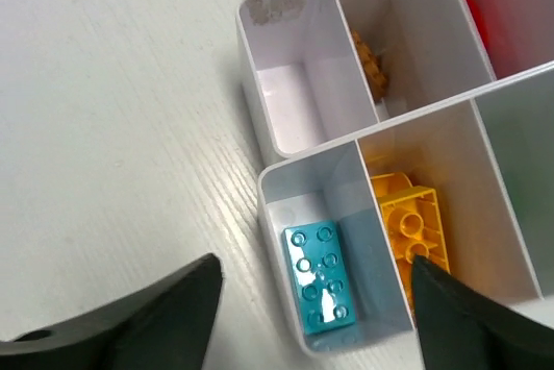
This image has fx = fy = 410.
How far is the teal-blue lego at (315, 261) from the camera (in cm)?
24.0
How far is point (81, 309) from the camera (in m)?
0.237
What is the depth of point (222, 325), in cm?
25.0
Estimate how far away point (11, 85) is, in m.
0.251
